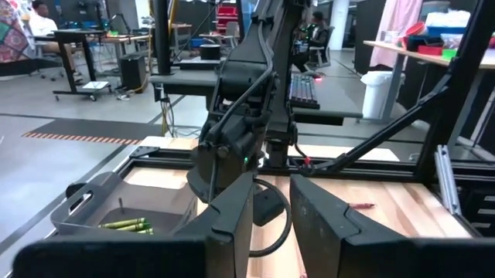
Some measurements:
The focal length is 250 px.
From the end effector fingertips to the green crayon at 121,224 it is 434 mm.
